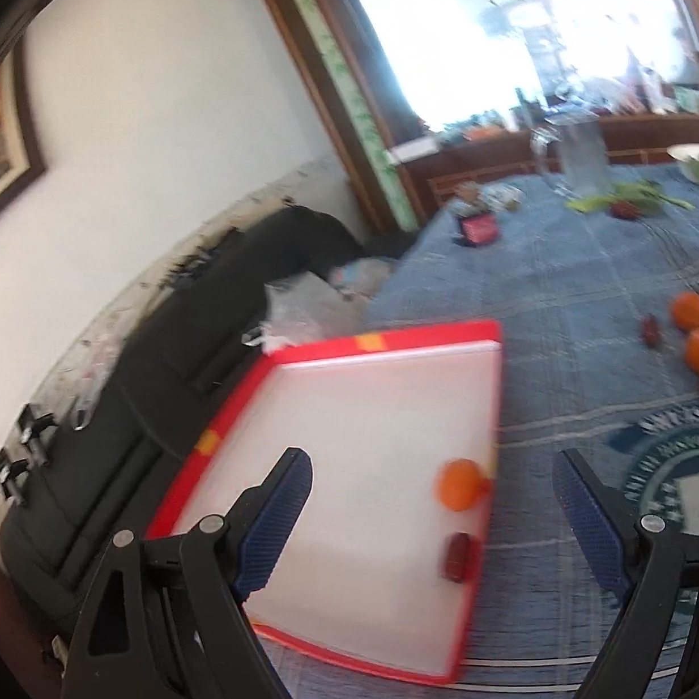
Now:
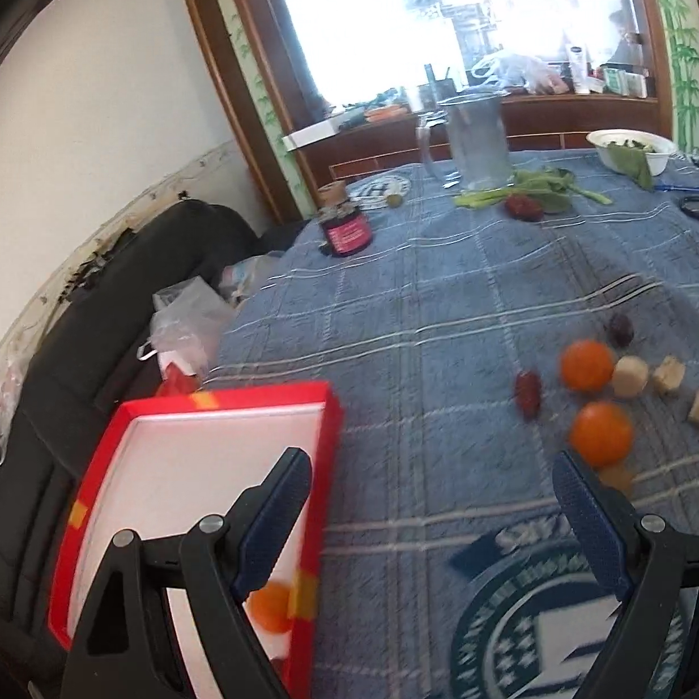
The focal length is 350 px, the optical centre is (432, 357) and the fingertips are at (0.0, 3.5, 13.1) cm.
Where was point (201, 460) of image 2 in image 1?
[366, 391]
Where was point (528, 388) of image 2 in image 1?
[649, 328]
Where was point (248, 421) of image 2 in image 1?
[414, 361]
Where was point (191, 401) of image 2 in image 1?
[356, 345]
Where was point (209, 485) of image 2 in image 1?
[375, 409]
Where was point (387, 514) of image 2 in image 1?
[550, 414]
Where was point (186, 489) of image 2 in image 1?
[347, 414]
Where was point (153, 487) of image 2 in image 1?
[307, 415]
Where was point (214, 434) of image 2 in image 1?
[377, 372]
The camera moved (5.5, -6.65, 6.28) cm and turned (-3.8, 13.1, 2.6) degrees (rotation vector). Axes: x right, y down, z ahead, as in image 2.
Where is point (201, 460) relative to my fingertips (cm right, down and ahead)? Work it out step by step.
In image 1: (366, 391)
Lens distortion: too large to triangulate
Depth by eye ≈ 22.1 cm
Right of the camera ≈ -17.9 cm
Down from the camera ≈ 8.0 cm
From the fingertips = (right, down, depth) - fingertips = (-17.9, 8.0, 22.1) - (0.0, 3.5, 13.1) = (-17.9, 4.5, 9.0) cm
Would closing now pinch that exact spot? no
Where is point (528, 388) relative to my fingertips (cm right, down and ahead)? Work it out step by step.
In image 1: (649, 328)
Lens distortion: too large to triangulate
Depth by eye ≈ 20.3 cm
Right of the camera = (x - centre x) × depth / focal length = (528 - 432) × 20.3 / 350 = 5.6 cm
Down from the camera = (y - centre y) × depth / focal length = (388 - 357) × 20.3 / 350 = 1.8 cm
From the fingertips = (right, down, depth) - fingertips = (5.6, 1.8, 20.3) - (0.0, 3.5, 13.1) = (5.6, -1.7, 7.2) cm
Would closing now pinch that exact spot? no
